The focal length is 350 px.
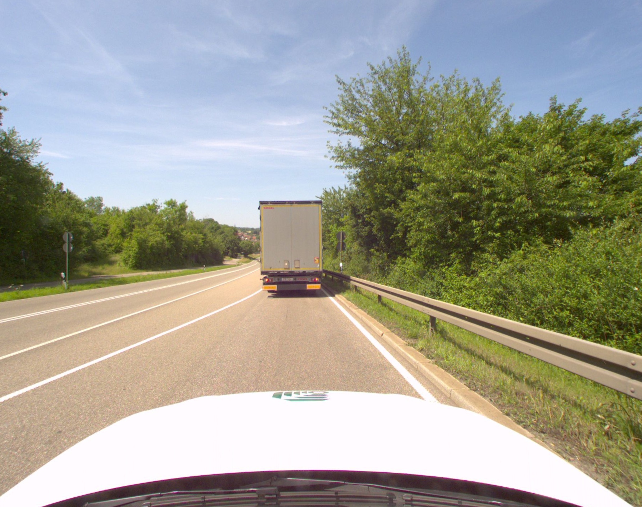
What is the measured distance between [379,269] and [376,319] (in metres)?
11.6

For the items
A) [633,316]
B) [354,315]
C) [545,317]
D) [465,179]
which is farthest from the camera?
[465,179]

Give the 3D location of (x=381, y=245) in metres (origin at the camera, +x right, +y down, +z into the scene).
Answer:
(3.55, -0.50, 21.31)

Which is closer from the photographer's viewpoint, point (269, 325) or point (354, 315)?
point (269, 325)

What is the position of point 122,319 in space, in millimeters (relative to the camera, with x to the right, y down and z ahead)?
(-5377, 1756, 8954)

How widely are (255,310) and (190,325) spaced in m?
2.94

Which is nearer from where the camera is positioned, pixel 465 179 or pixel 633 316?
pixel 633 316

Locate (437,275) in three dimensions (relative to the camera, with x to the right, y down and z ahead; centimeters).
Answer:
(391, 73, 1207)

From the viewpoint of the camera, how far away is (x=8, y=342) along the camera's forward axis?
6.41m

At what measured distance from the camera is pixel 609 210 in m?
8.83

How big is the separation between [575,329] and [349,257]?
22970mm

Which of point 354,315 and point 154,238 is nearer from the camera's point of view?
point 354,315

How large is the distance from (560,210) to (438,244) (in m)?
4.18

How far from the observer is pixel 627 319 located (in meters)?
5.40

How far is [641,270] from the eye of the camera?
5.79 m

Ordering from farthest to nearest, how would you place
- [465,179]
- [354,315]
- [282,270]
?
1. [282,270]
2. [465,179]
3. [354,315]

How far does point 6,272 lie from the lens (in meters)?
23.1

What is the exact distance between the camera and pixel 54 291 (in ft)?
55.3

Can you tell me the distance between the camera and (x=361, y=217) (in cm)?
2212

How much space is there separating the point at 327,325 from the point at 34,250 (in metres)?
32.6

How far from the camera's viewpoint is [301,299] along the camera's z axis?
1359 centimetres

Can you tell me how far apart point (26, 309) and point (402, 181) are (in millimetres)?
15585

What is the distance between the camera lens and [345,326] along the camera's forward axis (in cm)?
792
